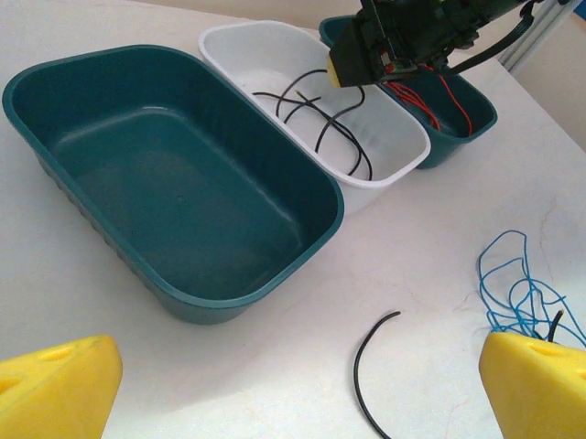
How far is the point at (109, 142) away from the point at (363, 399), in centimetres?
30.2 cm.
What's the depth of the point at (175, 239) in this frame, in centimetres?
28.8 cm.
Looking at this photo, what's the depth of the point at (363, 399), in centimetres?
26.4 cm.
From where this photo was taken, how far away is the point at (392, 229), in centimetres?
37.5 cm.
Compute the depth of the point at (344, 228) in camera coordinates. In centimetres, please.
35.5 cm.
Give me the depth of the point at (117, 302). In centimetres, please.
24.9 cm.
